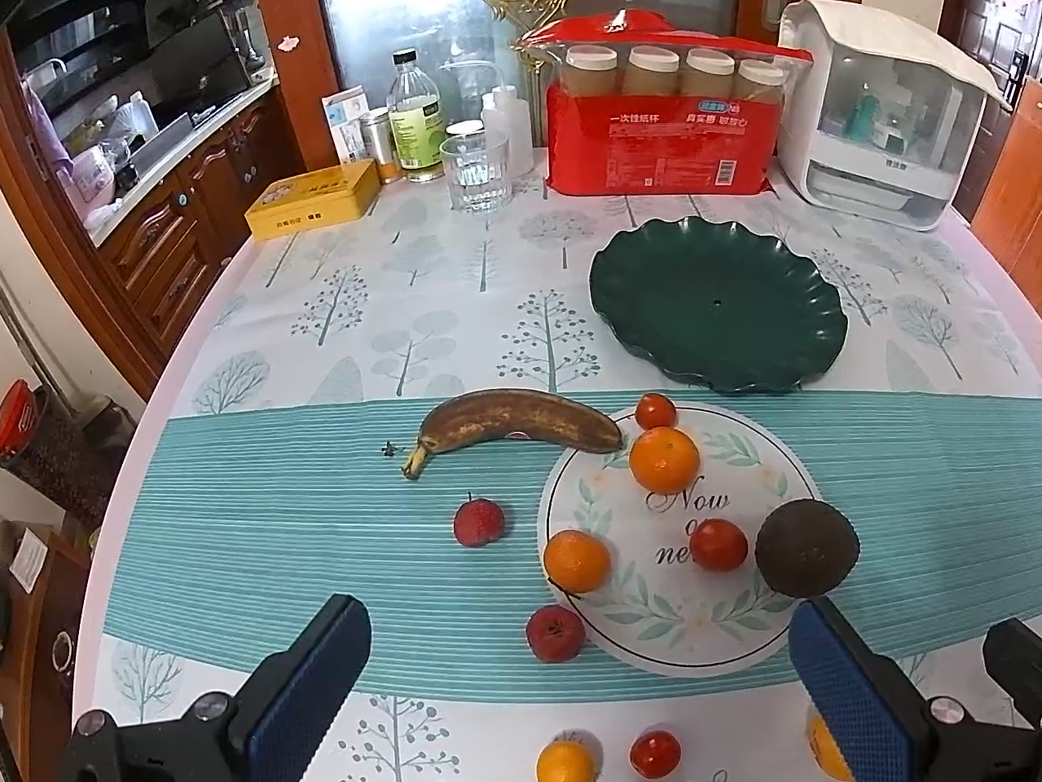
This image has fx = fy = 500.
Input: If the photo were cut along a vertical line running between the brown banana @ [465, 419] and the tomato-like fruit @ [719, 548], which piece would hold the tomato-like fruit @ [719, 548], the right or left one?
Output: right
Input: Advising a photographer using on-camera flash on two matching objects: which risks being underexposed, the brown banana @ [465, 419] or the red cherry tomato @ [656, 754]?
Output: the brown banana
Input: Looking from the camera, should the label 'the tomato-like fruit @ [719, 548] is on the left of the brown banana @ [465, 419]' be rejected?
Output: yes
